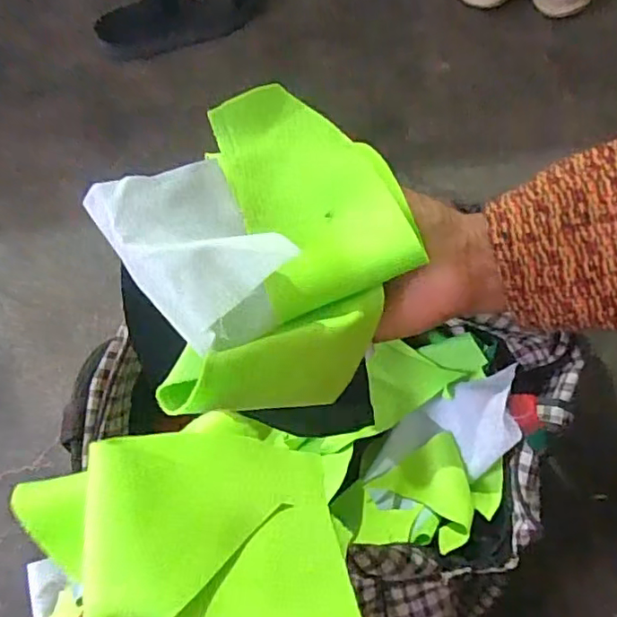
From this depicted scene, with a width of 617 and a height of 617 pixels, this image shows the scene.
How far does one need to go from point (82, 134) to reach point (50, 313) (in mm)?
300

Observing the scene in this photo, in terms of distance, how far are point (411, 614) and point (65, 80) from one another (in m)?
0.903

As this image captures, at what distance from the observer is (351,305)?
314 mm

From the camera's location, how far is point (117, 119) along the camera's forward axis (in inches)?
35.94

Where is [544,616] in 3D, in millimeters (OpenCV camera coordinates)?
(255, 333, 631)

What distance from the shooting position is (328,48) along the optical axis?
92.4 cm

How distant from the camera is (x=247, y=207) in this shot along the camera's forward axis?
0.322 m

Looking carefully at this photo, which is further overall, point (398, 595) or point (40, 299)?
point (40, 299)

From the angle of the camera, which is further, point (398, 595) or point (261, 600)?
point (398, 595)

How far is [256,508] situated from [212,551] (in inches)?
1.19

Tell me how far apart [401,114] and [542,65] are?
0.813ft

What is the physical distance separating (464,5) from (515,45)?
107 mm

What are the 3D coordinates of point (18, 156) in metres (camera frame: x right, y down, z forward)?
(-0.435, -0.228, 0.876)

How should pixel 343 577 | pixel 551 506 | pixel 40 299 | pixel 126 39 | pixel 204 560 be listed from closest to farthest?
pixel 204 560 < pixel 343 577 < pixel 551 506 < pixel 40 299 < pixel 126 39

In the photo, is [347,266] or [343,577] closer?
[343,577]

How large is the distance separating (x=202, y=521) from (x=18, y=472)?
0.593 metres

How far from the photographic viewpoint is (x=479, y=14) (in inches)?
37.09

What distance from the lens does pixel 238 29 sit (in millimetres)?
931

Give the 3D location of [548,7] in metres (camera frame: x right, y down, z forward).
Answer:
(0.381, -0.478, 0.927)

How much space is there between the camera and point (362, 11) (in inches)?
37.28

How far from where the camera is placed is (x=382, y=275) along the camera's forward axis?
309 millimetres

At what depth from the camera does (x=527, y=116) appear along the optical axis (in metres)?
0.906

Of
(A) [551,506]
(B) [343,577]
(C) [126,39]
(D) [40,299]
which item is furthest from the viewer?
(C) [126,39]
